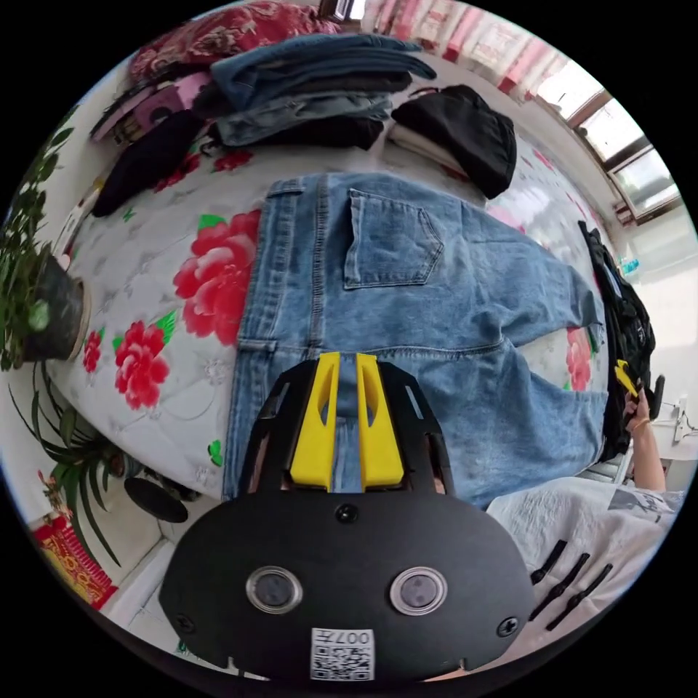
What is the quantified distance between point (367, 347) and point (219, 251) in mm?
251

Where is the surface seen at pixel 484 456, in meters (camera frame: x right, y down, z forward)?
(0.210, 0.159, 0.258)

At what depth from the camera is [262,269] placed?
222mm

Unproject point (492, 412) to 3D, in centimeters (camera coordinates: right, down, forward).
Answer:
(21.3, 8.6, 25.9)

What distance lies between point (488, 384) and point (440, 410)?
85 millimetres

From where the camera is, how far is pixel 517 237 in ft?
1.018

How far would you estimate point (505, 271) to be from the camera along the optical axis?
29.0 cm

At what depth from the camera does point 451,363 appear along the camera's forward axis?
248 mm

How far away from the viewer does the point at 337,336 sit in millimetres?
228

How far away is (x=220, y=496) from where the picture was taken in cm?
20.5

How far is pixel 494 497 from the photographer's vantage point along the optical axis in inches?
10.03

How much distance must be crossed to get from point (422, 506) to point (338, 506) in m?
0.024

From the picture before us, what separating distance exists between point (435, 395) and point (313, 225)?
0.262 meters

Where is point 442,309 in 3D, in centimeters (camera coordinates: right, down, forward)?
(12.1, -6.2, 25.3)

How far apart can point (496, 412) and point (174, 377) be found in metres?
0.467

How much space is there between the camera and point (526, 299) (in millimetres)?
263

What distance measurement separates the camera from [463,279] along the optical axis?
0.268 m

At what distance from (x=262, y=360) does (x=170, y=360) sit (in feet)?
0.497
